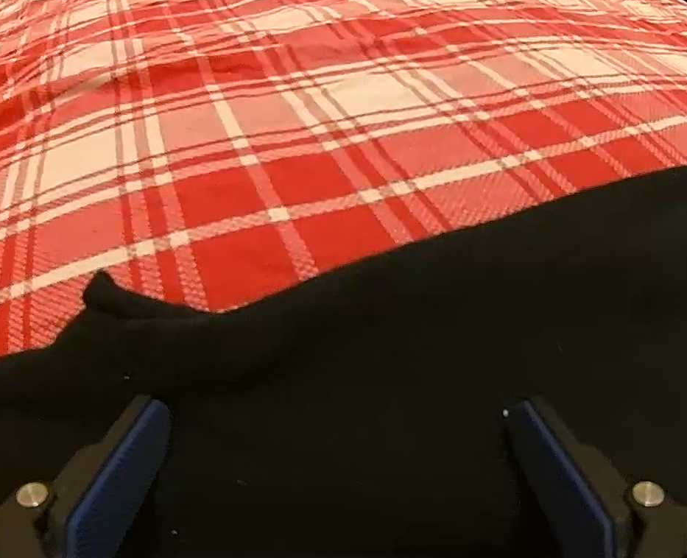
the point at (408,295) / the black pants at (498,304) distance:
27 mm
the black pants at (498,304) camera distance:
127 mm
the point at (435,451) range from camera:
104 mm
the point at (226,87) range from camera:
239 mm
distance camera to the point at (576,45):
288 mm
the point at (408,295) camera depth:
126 mm
